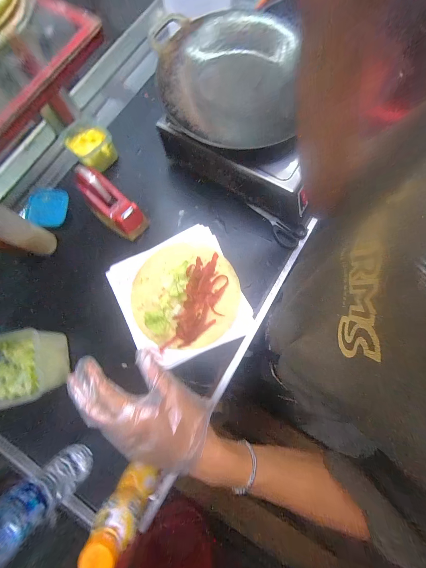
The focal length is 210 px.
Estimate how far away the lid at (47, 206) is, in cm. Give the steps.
Endpoints: (25, 208), (68, 208)
Real size: about 11.2 cm
Size in pixels = 68 - 25 = 43 px
Distance from the camera = focal length * real size / size in pixels = 210 * 11.2 / 43 = 54.7 cm
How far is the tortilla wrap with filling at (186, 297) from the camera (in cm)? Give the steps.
Endpoints: (130, 297), (241, 297)
Real size: about 25.3 cm
Size in pixels = 241 - 130 = 111 px
Distance from the camera = focal length * real size / size in pixels = 210 * 25.3 / 111 = 47.9 cm
